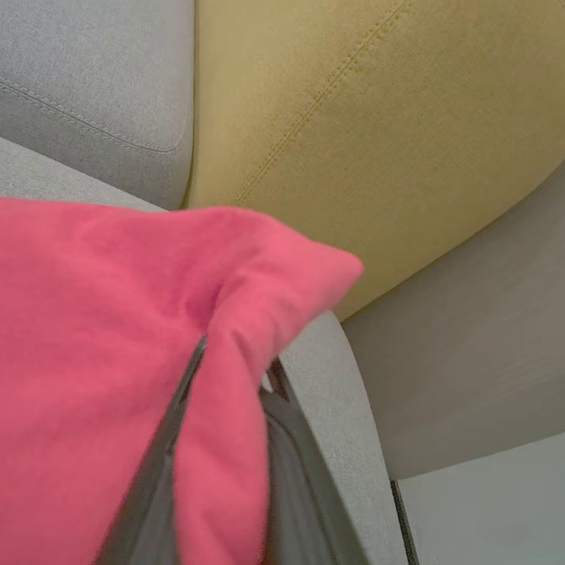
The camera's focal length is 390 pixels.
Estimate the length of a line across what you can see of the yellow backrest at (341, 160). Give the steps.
Real span ≈ 39.8 cm
Opposite edges: (195, 160), (563, 160)
Span in the image = 563 - 195 = 368 px
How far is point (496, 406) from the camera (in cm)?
42.9
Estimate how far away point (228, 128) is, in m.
0.44
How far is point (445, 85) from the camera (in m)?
0.32
